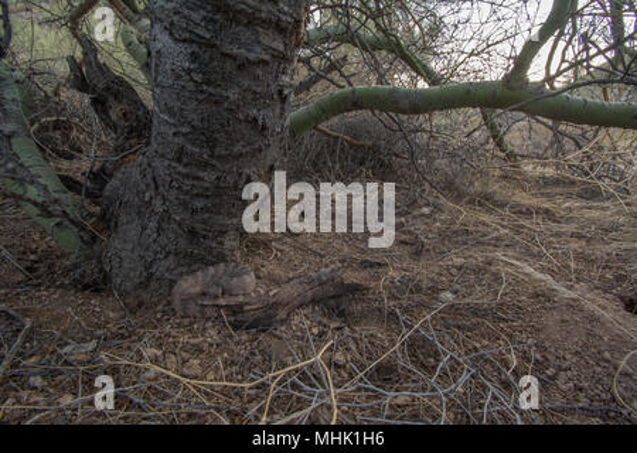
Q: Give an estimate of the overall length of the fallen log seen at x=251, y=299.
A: 46.0 cm
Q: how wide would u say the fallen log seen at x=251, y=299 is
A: 13.6 cm
